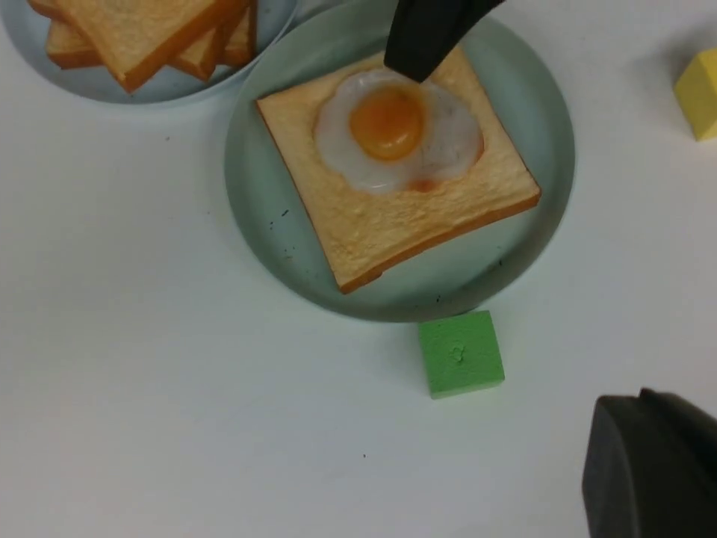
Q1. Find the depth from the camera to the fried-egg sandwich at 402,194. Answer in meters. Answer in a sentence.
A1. Relative to the camera, the fried-egg sandwich at 402,194 sits at a depth of 0.348 meters.

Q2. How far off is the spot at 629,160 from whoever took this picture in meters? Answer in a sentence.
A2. Measured from the camera, the spot at 629,160 is 0.362 meters away.

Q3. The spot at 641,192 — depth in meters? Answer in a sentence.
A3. The spot at 641,192 appears at a camera distance of 0.356 meters.

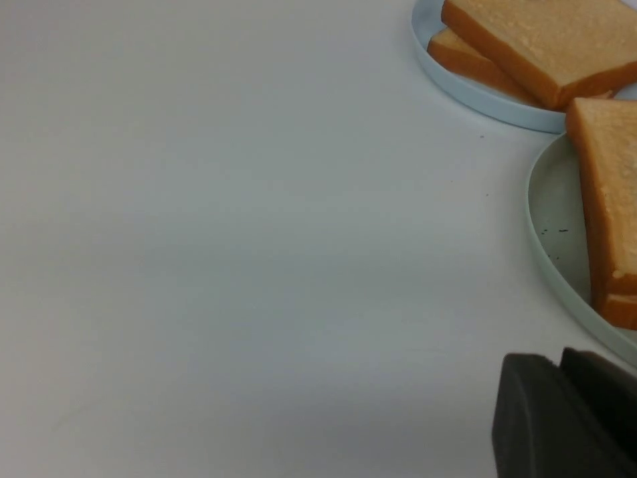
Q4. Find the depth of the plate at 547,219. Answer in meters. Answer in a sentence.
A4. Relative to the camera, the plate at 547,219 sits at a depth of 0.310 meters.

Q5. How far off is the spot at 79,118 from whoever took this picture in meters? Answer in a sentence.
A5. Measured from the camera, the spot at 79,118 is 0.349 meters away.

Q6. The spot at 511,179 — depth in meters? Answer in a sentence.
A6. The spot at 511,179 appears at a camera distance of 0.336 meters.

